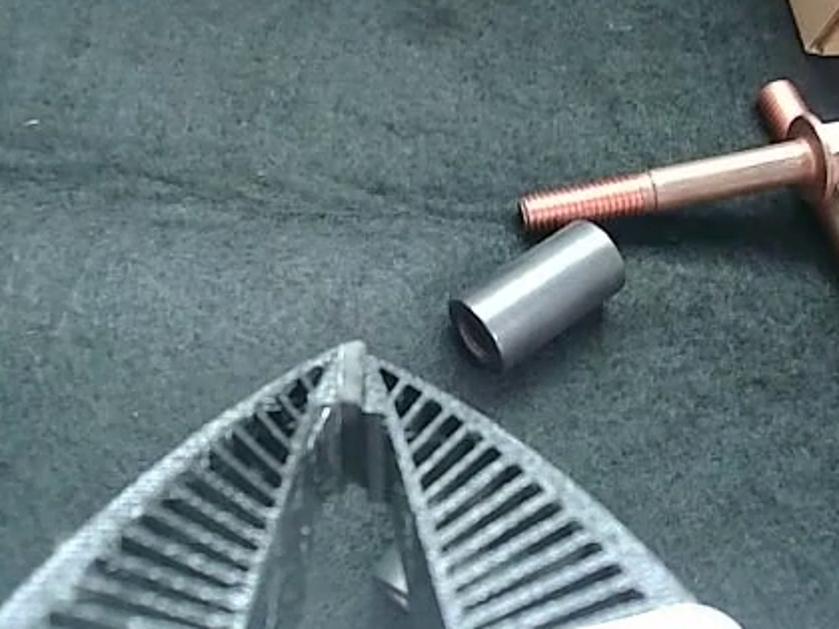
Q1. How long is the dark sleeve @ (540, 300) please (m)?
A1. 0.037 m

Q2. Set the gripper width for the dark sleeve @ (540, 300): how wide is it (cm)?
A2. 1.7 cm

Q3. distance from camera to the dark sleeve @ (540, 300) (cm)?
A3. 17.6 cm

